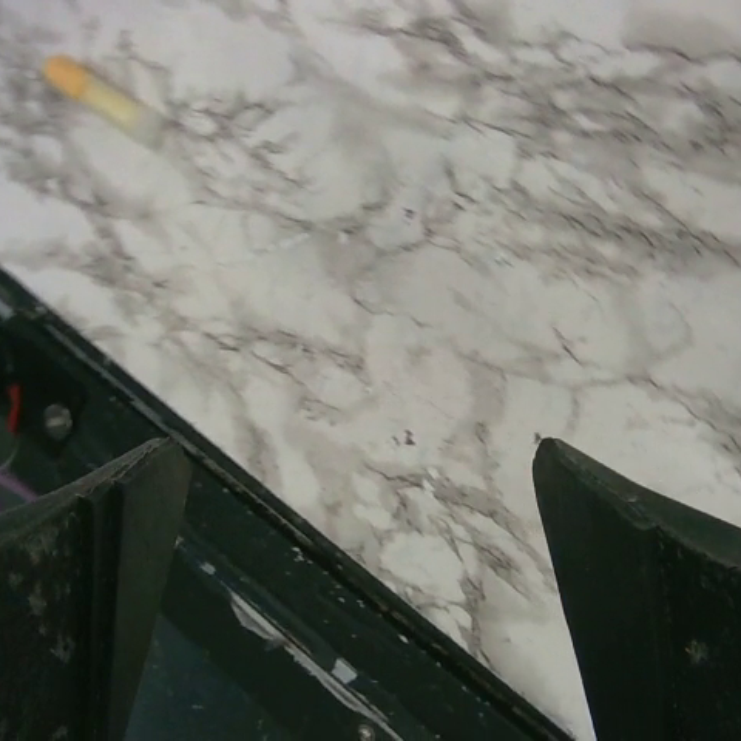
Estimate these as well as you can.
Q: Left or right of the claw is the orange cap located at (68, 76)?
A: left
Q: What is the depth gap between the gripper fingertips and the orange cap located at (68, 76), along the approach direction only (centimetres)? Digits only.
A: 37.8
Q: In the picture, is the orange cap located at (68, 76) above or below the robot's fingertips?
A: above
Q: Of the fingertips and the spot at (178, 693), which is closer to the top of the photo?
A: the fingertips
